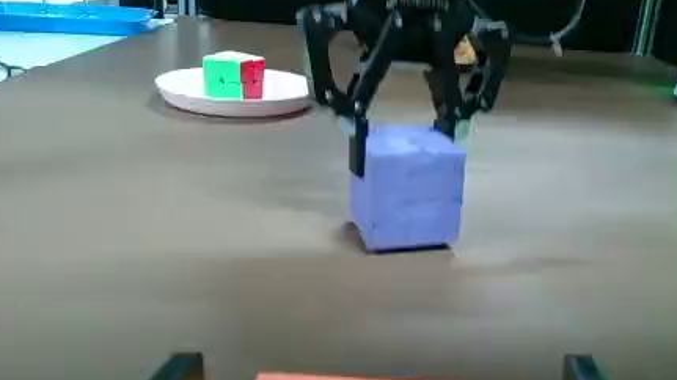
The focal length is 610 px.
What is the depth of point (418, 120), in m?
0.719
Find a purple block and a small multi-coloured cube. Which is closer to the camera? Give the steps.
Purple block: at (407, 195), depth ≈ 36.9 cm
Small multi-coloured cube: at (233, 74), depth ≈ 67.2 cm
Comparison: 36.9 < 67.2
Answer: purple block
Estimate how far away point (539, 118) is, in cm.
77.7
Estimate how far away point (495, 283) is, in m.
0.360
